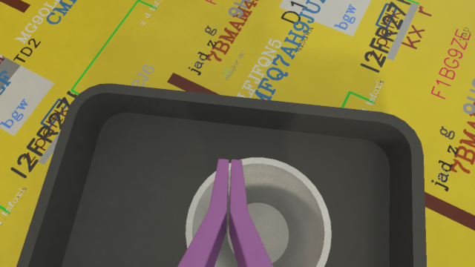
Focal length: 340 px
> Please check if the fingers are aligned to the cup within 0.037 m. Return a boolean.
False
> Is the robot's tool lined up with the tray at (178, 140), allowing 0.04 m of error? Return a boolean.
False
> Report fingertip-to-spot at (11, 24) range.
Approximately 0.276 m.
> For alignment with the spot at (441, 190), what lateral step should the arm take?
Right 0.142 m.
